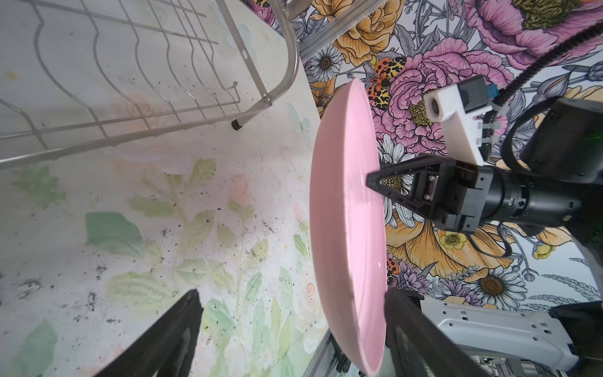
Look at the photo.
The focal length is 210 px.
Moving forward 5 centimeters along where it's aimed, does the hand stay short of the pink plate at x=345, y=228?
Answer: No.
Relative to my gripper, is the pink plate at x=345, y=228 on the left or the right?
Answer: Right.
